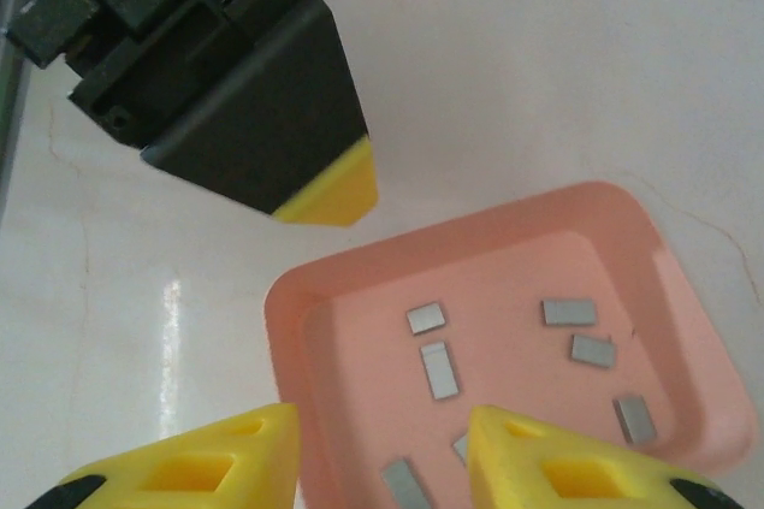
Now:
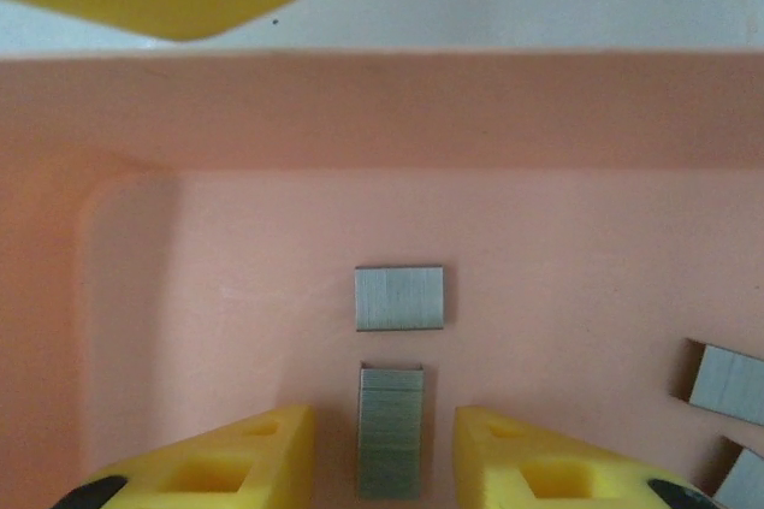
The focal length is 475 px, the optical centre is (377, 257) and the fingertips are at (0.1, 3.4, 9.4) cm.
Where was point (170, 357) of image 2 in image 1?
[343, 368]
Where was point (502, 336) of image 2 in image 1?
[468, 321]
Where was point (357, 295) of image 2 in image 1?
[410, 322]
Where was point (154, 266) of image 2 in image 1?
[329, 335]
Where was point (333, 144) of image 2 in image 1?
[389, 267]
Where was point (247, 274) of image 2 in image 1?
[365, 327]
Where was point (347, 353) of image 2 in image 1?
[412, 346]
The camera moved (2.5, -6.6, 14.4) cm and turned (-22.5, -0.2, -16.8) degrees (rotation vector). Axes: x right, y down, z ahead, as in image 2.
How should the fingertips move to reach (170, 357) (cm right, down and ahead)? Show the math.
Same point in image 1: (343, 368)
Lens distortion: small
Corrected for the turn = (343, 368) rotated by (22.5, 0.2, 16.8) degrees = (342, 167)
Disparity in y = 167 - 357 = -190 px
Pixels from centre = 167 - 257 = -90 px
Depth = (focal length * move down - pixels from centre * move ahead) / disparity = (475 * (-6.6) - (-90) * 14.4) / (-190) = (-3135 - (-1296)) / (-190) = -1839 / (-190) = 9.7 cm
Right of the camera = (x - centre x) * depth / focal length = (170 - 377) * 9.7 / 475 = -4.2 cm
Down from the camera = (y - centre y) * depth / focal length = (357 - 257) * 9.7 / 475 = 2.0 cm
From the fingertips = (right, down, depth) - fingertips = (-4.2, 2.0, 9.7) - (0.1, 3.4, 9.4) = (-4.3, -1.4, 0.3) cm
Would the fingertips close on that exact spot? maybe
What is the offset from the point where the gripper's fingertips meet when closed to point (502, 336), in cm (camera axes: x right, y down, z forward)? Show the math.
Same point in image 1: (468, 321)
Lens distortion: small
Corrected for the turn = (468, 321) rotated by (22.5, 0.2, 16.8) degrees = (476, 159)
Disparity in y = 159 - 336 = -177 px
Pixels from centre = 159 - 257 = -98 px
Depth = (focal length * move down - pixels from centre * move ahead) / disparity = (475 * (-6.6) - (-98) * 14.4) / (-177) = (-3135 - (-1411.2)) / (-177) = -1723.8 / (-177) = 9.7 cm
Right of the camera = (x - centre x) * depth / focal length = (502 - 377) * 9.7 / 475 = 2.6 cm
Down from the camera = (y - centre y) * depth / focal length = (336 - 257) * 9.7 / 475 = 1.6 cm
From the fingertips = (right, down, depth) - fingertips = (2.6, 1.6, 9.7) - (0.1, 3.4, 9.4) = (2.5, -1.8, 0.3) cm
Would the fingertips close on that exact spot? maybe
